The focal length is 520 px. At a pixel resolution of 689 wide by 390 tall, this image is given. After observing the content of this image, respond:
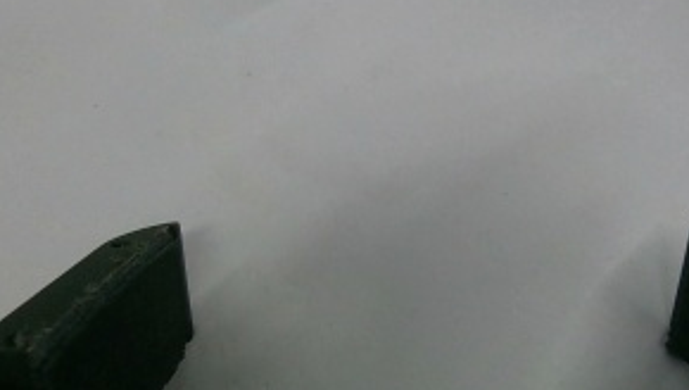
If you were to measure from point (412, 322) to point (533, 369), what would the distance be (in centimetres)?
2.4

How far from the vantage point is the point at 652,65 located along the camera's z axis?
126 mm

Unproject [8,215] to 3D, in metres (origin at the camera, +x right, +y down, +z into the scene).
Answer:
(-0.074, 0.005, 0.118)

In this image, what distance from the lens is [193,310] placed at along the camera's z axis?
0.10 m

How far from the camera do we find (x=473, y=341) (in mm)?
97

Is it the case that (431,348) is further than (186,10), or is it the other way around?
(186,10)

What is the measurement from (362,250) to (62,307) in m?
0.06

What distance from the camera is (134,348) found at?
69 millimetres

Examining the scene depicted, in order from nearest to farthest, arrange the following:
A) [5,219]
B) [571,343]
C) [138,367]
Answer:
[138,367] → [571,343] → [5,219]

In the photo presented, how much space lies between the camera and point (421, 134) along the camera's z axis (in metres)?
0.12

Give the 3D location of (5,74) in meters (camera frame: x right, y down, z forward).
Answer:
(-0.086, -0.031, 0.139)

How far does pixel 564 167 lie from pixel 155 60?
105mm

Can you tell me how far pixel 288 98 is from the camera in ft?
0.42

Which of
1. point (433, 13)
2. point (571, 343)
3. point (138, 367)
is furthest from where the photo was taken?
point (433, 13)

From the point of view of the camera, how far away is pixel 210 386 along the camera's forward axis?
0.10m

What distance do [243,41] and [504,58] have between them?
6.8 centimetres

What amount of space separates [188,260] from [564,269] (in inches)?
3.07

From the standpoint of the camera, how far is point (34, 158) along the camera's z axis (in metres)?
0.12

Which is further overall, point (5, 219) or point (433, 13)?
point (433, 13)

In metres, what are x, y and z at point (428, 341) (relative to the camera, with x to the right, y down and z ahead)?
(0.016, 0.028, 0.098)

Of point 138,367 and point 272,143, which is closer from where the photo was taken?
point 138,367

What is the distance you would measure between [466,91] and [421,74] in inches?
0.48

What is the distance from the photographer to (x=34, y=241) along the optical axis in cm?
11.5
